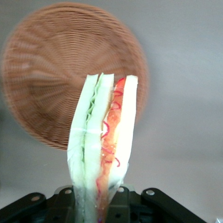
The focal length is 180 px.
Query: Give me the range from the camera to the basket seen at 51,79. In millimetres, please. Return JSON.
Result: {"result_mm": 415}
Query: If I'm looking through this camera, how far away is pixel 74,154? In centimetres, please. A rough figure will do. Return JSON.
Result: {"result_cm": 12}
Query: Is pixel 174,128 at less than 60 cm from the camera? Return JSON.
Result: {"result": true}
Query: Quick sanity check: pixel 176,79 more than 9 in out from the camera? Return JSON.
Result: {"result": true}
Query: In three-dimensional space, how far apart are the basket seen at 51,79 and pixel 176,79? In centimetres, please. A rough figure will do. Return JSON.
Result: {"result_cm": 28}
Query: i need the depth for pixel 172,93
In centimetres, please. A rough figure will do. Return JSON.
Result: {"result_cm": 41}
